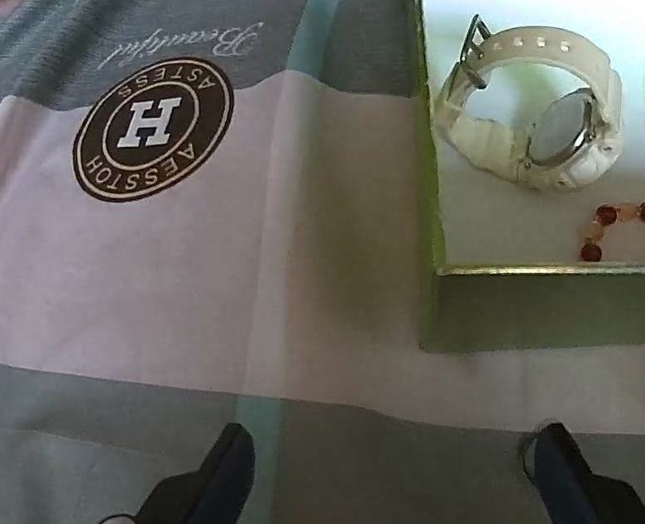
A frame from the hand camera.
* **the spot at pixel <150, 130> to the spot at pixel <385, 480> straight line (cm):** 18
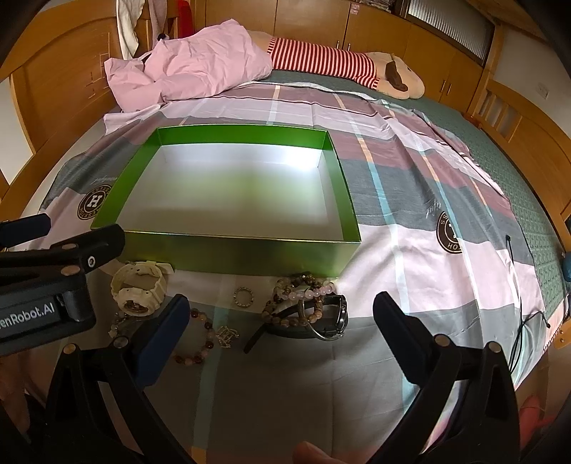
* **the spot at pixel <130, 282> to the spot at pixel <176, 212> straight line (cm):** 11
